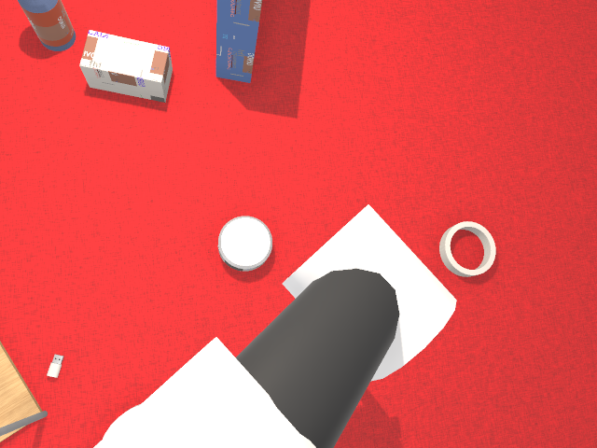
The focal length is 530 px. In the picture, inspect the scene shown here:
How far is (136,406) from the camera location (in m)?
0.763

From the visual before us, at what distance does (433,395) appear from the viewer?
2.822ft

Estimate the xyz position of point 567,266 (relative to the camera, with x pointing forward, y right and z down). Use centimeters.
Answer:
(95.0, 49.5, 7.8)

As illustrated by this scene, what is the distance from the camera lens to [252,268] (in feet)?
2.726

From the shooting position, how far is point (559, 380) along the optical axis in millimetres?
900

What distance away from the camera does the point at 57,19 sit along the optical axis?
0.819 metres

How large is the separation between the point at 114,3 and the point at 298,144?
0.398 meters

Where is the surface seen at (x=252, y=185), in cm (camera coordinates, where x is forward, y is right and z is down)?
(89.1, -7.7, -6.5)

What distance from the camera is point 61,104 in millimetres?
871

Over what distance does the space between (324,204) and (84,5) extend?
53.0 cm

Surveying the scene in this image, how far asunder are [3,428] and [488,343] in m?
0.717

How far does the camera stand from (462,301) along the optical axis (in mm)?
904

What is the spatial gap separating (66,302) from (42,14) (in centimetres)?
42.6

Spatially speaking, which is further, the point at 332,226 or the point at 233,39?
the point at 332,226

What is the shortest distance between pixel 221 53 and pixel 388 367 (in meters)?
0.599

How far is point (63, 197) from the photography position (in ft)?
2.755

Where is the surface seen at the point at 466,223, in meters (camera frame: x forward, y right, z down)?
(0.911, 0.295, -0.001)

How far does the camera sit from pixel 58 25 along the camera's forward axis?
0.832 metres

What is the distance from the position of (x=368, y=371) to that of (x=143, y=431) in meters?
0.181
